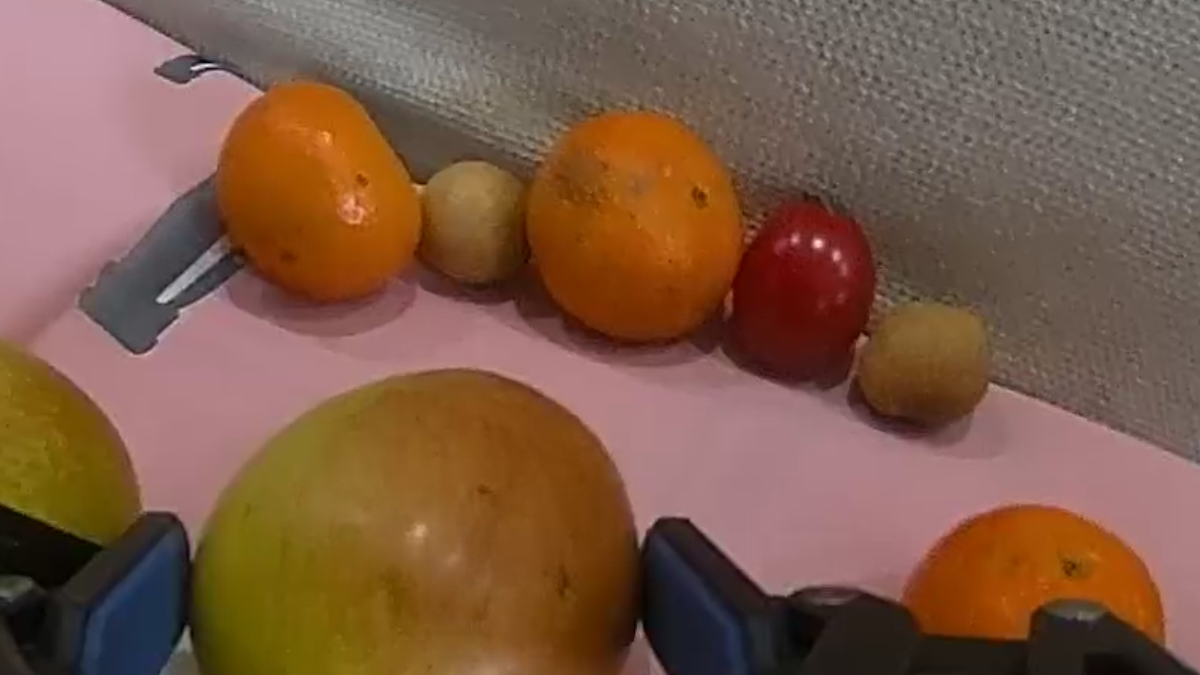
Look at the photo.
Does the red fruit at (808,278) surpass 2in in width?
nope

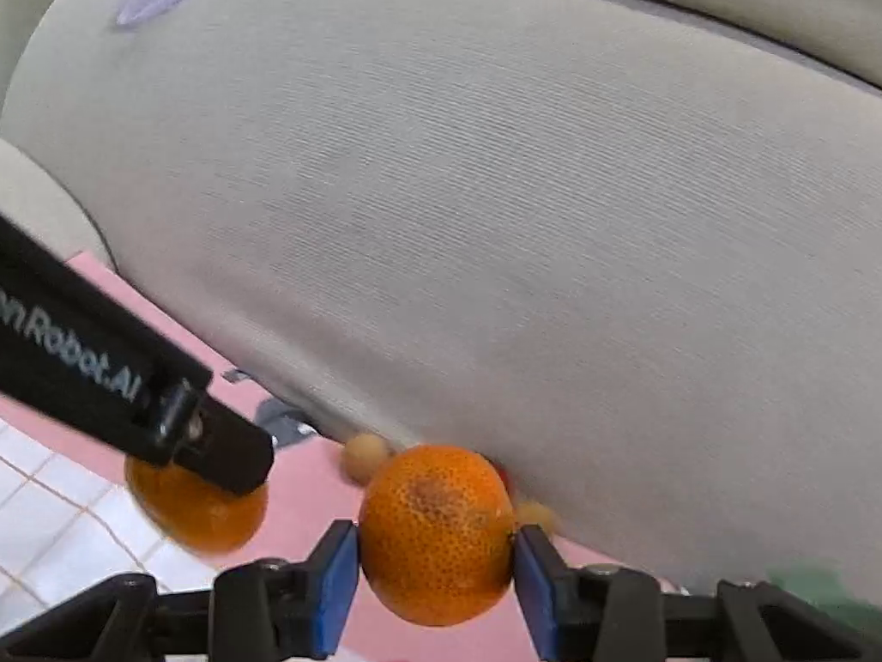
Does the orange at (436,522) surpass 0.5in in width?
yep

